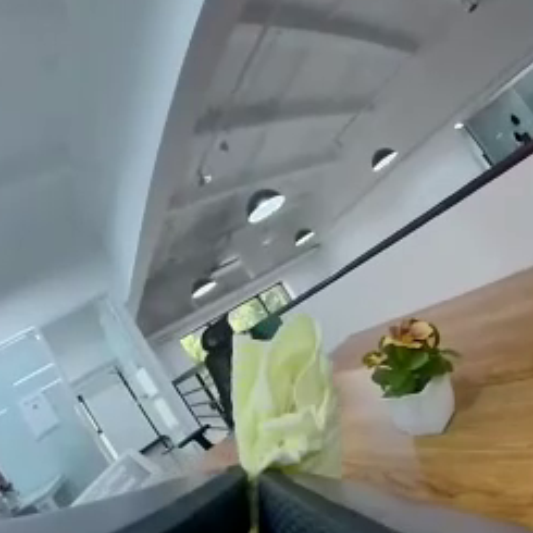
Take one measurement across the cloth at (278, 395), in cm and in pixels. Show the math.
Physical size ~ 3.6 cm
Edge pixels: (233, 398), (331, 392)
Size in the image = sqrt((331 - 233)**2 + (398 - 392)**2) = 98 px
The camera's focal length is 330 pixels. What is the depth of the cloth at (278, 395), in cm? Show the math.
Distance from the camera = focal length * physical size / size in the image = 330 * 3.6 / 98 = 12.1 cm
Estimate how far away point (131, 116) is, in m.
1.948
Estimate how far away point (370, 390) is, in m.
0.621
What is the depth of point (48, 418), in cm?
335.1
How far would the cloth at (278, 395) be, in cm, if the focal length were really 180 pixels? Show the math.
Distance from the camera = focal length * physical size / size in the image = 180 * 3.6 / 98 = 6.6 cm
